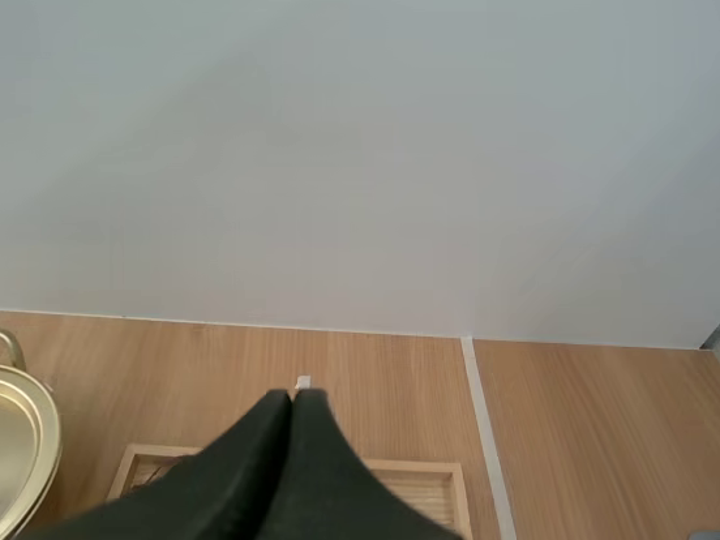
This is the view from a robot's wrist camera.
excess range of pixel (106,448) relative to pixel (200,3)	9.1 centimetres.
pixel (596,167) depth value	39.8 centimetres.
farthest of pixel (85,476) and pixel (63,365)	Pixel (63,365).
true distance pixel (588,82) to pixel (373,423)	31.8 centimetres.
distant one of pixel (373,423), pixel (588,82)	Pixel (373,423).
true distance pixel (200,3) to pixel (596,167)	31.1 centimetres.
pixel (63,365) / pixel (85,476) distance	12.0 centimetres.
